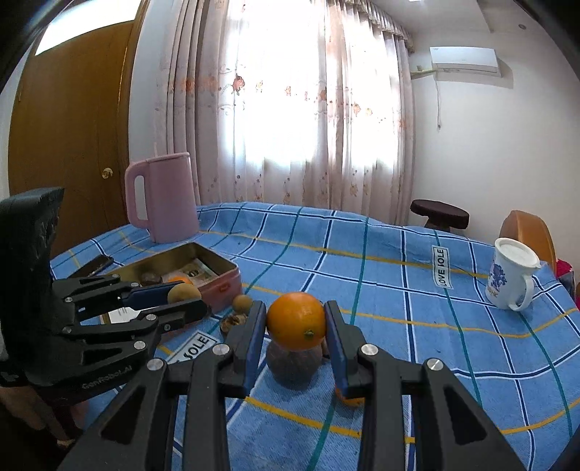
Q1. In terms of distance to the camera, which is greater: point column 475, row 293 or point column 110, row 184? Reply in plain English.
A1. Point column 110, row 184 is deeper.

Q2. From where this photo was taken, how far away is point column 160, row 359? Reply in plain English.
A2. Roughly 2.6 in.

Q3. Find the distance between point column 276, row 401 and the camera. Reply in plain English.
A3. Its depth is about 6.4 in.

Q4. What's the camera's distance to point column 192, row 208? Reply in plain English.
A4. About 20.4 in from the camera.

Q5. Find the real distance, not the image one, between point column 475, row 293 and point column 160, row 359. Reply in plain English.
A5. Close to 17.1 in.

